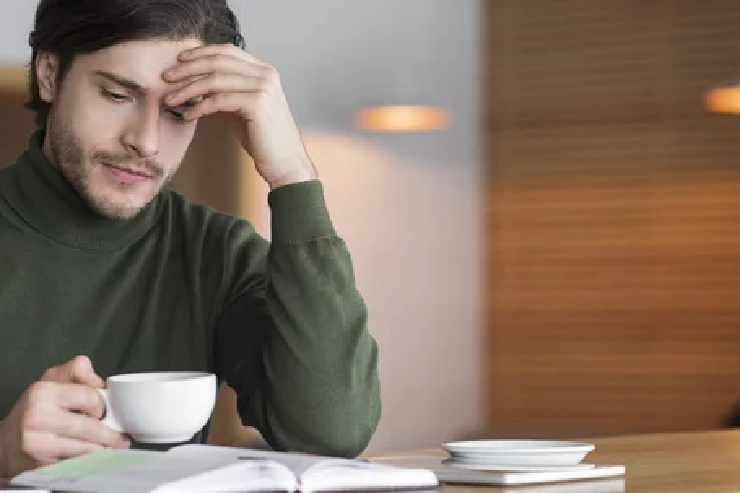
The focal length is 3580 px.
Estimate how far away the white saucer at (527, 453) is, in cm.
317.4
